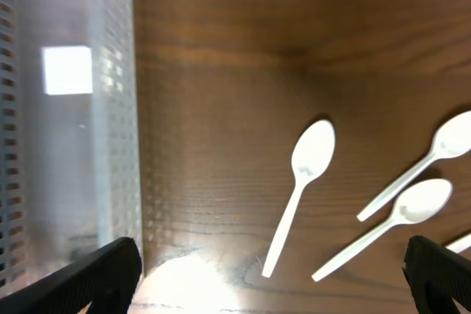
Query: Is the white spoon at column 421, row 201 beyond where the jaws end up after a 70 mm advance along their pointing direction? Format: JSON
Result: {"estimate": true}
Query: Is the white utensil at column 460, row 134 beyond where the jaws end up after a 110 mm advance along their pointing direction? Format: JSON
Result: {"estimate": true}
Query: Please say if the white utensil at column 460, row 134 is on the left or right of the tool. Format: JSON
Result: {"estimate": "right"}
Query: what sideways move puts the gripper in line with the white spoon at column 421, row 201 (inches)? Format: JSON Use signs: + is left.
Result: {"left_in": -6.4}
